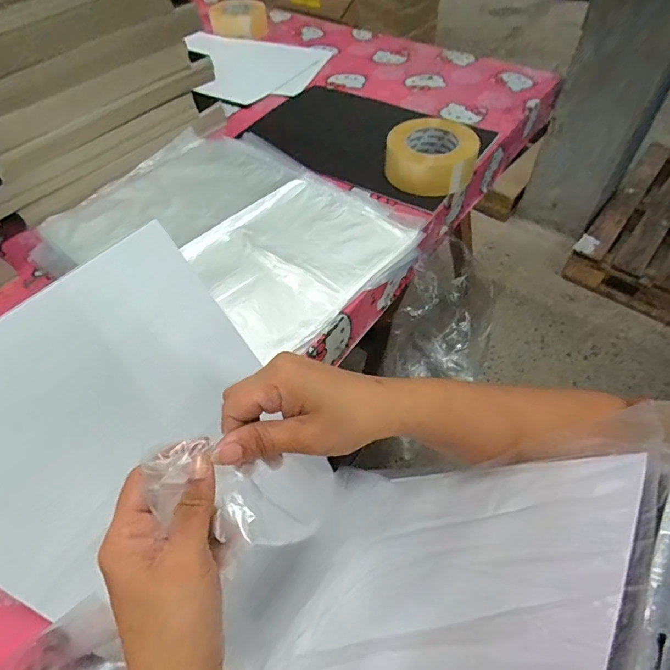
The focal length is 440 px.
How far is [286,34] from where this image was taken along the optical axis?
3.484 feet

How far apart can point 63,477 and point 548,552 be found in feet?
1.090

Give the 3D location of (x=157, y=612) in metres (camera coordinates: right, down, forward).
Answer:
(-0.081, 0.127, 0.202)

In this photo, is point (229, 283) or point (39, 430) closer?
point (39, 430)

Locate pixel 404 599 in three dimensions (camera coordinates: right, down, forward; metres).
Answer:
(0.047, 0.179, 0.299)

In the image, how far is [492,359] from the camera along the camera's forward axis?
58.27 inches

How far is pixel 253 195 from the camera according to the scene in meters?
0.649

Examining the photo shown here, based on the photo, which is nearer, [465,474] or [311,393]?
[311,393]

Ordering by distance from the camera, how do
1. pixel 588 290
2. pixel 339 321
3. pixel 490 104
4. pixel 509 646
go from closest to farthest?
pixel 509 646 < pixel 339 321 < pixel 490 104 < pixel 588 290

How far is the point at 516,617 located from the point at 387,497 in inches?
7.47

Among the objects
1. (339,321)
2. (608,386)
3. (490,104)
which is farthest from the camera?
(608,386)

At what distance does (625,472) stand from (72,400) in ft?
1.212

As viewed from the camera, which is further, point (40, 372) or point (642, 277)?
point (642, 277)

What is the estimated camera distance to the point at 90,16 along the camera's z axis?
0.570 metres

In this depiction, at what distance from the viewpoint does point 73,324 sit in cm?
33.5

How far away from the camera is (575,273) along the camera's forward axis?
165.5cm

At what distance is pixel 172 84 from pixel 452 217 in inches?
19.18

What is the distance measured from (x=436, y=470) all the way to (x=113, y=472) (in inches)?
10.51

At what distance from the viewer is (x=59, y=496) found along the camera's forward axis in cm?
32.8

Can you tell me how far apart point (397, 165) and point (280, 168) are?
18.1 cm

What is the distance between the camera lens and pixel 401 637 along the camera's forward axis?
0.275m

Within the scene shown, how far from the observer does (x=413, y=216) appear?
0.606 metres

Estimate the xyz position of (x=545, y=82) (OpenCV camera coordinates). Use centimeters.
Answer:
(40.7, -48.9, 85.1)
